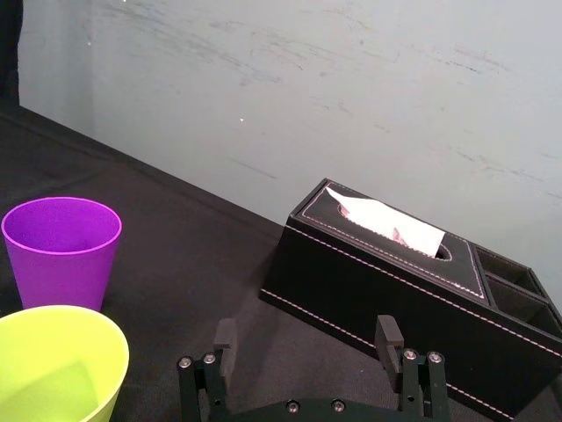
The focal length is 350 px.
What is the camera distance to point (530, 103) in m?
0.536

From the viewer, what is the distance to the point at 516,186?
1.915ft

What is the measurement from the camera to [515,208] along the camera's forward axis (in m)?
0.597

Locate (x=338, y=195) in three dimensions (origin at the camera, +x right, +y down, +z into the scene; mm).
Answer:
(54, -21, 347)

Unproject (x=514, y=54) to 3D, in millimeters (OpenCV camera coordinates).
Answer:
(350, -246, 522)

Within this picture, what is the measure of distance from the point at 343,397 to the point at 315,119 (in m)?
0.510

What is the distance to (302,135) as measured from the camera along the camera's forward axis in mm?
679

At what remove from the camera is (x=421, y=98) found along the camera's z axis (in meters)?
0.585

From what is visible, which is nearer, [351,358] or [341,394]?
[341,394]

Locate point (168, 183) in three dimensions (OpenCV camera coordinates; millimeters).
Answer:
(-159, -45, 471)

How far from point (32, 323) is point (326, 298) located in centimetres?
21.4

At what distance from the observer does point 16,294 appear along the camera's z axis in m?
0.253

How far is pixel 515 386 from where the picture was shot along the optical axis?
276 mm

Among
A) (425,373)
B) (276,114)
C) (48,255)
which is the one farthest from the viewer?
(276,114)

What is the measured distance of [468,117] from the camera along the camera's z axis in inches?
22.51

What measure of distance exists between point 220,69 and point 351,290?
1.846ft

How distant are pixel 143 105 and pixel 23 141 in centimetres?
36.3

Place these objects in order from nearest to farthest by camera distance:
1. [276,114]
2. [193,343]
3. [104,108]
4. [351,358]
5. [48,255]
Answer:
1. [48,255]
2. [193,343]
3. [351,358]
4. [276,114]
5. [104,108]

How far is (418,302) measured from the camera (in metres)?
0.278

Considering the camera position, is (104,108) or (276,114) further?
(104,108)

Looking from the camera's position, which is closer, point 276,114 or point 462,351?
point 462,351

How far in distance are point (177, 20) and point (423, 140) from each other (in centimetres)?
53.0

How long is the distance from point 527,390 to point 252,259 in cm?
27.0
